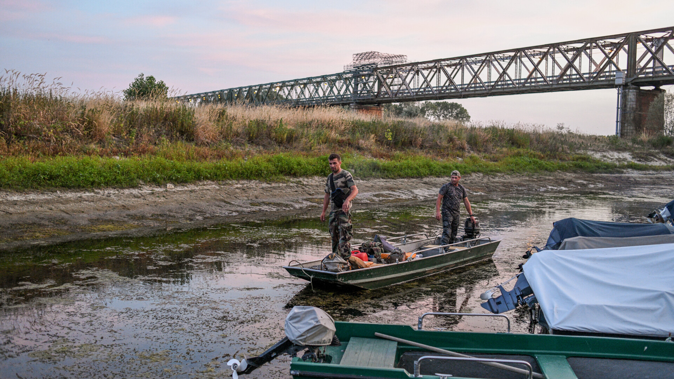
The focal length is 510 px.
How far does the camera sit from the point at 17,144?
15.1m

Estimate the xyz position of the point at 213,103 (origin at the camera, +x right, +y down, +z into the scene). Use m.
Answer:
(-6.35, -4.42, 26.06)

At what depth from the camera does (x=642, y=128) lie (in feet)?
131

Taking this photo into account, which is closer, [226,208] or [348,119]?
[226,208]

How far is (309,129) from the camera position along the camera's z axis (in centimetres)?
2525

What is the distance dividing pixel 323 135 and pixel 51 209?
45.5 feet

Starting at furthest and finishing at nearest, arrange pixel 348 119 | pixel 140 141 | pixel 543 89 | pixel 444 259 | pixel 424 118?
pixel 543 89
pixel 424 118
pixel 348 119
pixel 140 141
pixel 444 259

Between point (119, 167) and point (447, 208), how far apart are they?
32.5 feet

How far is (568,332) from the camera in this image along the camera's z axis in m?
5.52

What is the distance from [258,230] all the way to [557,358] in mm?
9568

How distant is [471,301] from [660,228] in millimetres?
2994

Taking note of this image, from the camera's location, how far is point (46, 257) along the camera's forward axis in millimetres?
9836

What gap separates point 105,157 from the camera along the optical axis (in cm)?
1619

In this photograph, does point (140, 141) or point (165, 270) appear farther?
point (140, 141)

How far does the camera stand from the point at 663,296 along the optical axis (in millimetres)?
5406

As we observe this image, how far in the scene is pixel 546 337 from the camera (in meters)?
5.01

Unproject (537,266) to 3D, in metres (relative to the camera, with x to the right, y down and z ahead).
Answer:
(2.51, 0.96, 6.36)

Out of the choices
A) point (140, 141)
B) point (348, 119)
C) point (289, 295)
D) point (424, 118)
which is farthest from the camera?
point (424, 118)

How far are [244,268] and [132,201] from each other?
21.5 feet

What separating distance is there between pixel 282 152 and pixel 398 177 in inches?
215

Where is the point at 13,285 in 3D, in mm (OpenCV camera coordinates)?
(-5096, 1509, 8008)

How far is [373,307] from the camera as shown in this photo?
7.62 metres

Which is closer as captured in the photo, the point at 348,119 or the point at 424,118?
the point at 348,119
